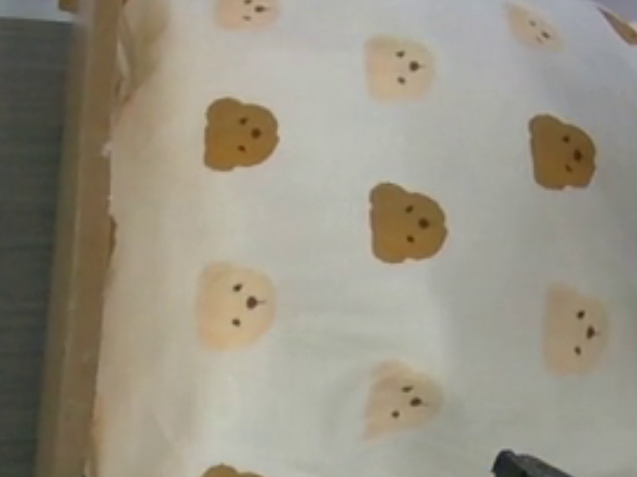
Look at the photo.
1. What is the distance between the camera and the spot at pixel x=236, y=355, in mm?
358mm
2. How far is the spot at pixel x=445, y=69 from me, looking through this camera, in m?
0.443m
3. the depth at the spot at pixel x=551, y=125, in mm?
440mm
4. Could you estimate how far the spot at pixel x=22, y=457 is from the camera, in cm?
46.5cm
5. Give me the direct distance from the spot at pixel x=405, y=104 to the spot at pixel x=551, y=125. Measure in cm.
6.8cm
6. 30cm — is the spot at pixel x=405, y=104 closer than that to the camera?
No
